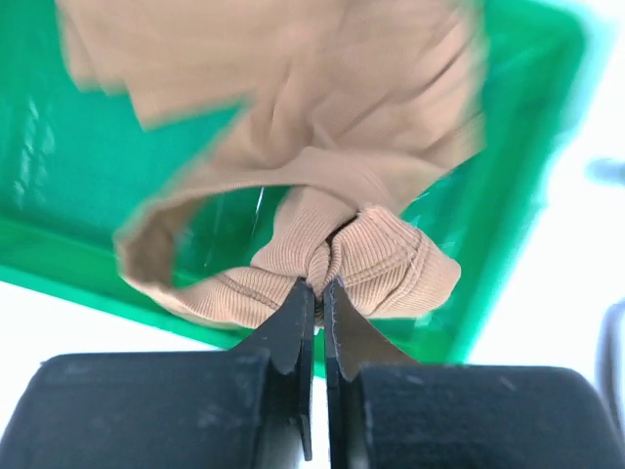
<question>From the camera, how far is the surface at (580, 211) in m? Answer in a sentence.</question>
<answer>The photo places the surface at (580, 211) at a depth of 0.287 m.</answer>
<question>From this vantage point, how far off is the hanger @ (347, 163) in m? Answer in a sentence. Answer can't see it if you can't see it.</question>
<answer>can't see it</answer>
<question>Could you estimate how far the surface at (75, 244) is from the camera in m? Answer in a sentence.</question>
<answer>The surface at (75, 244) is at a depth of 0.293 m.</answer>
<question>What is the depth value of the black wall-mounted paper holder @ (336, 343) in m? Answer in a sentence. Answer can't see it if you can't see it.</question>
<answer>can't see it</answer>
